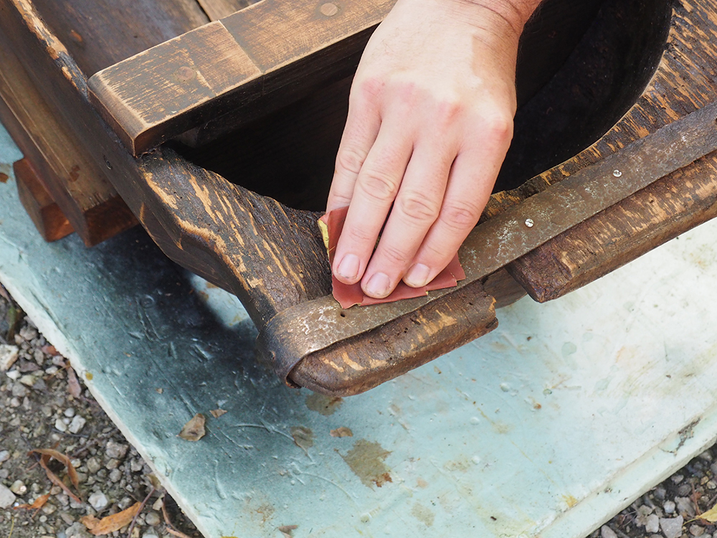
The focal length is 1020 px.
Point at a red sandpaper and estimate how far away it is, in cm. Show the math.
Location: (401, 290)
Opposite edges: (329, 255), (455, 285)
Size in pixels = √((455 - 329)² + (285 - 255)²) = 130 px
True size ≈ 6.4 cm
Depth = focal length × true size / size in pixels = 1020 × 6.4 / 130 = 50.2 cm
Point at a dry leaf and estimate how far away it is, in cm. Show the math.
Location: (53, 475)
Opposite edges: (40, 448), (81, 501)
Size in pixels = √((81 - 40)² + (501 - 448)²) = 67 px
True size ≈ 4.9 cm
Depth = focal length × true size / size in pixels = 1020 × 4.9 / 67 = 74.6 cm
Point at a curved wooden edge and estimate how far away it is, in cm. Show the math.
Location: (398, 344)
Opposite edges: (296, 384), (494, 304)
Size in pixels = √((494 - 296)² + (384 - 304)²) = 214 px
True size ≈ 10.2 cm
Depth = focal length × true size / size in pixels = 1020 × 10.2 / 214 = 48.6 cm
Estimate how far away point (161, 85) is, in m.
0.518
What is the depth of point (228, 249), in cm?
49.6
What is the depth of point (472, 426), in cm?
73.9
